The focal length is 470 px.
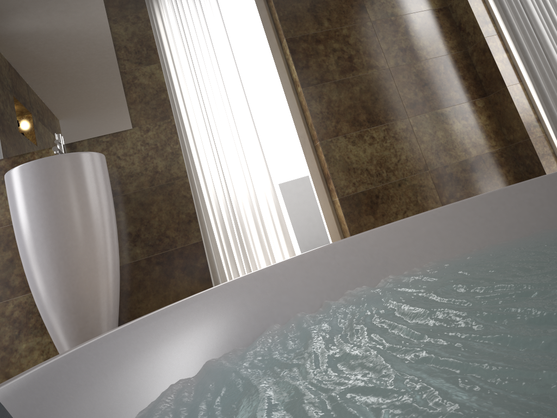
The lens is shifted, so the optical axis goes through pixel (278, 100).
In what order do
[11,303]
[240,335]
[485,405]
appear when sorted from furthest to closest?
[11,303] > [240,335] > [485,405]

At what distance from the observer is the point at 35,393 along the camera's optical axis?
0.65 meters

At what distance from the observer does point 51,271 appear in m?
2.03

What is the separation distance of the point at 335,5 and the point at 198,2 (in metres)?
0.93

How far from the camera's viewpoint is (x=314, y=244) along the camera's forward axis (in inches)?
206

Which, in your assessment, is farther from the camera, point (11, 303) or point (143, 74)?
point (143, 74)

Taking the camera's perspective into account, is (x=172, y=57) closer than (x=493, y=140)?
Yes

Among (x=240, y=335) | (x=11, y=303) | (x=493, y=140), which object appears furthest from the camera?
(x=493, y=140)

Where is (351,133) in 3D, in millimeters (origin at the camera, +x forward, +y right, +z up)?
(2948, 455, -206)

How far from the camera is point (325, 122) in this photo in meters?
2.94

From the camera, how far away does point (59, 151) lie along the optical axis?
243cm

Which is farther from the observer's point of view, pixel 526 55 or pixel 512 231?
pixel 526 55

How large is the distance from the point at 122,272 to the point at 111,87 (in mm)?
1023

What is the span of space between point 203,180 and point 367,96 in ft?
3.87

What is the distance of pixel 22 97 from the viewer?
2.62 meters

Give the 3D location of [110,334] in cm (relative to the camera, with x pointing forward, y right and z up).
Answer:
(85, -31, -43)

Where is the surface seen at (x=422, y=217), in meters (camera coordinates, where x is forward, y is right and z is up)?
(1.42, 0.44, -0.35)

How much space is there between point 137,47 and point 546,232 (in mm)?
2342

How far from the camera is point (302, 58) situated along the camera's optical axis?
3048 millimetres

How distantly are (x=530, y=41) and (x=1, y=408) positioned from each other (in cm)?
291

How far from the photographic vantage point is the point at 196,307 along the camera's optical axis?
104 centimetres

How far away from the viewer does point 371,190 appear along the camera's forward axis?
9.38 feet

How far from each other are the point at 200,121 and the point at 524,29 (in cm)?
196
